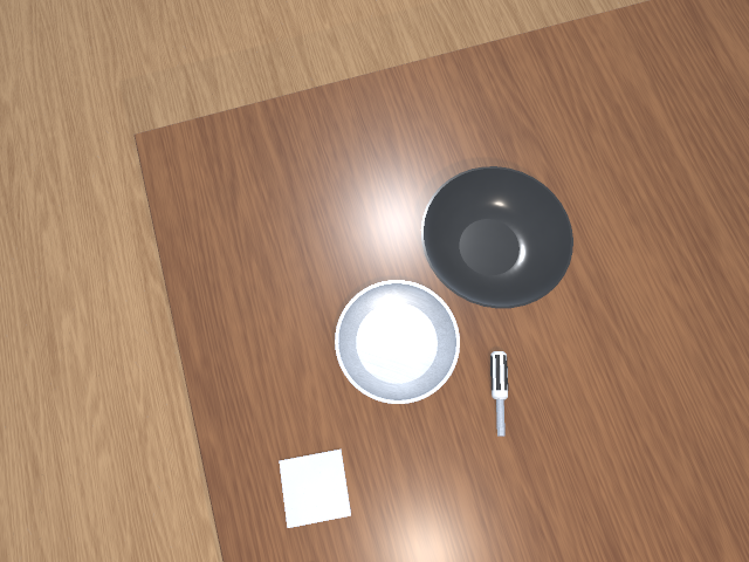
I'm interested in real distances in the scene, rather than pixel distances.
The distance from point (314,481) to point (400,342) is 7.6 inches.
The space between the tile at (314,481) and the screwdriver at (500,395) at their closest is 7.3 inches.
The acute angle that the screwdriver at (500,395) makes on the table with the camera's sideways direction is 88 degrees.
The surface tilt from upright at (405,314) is 90 degrees.
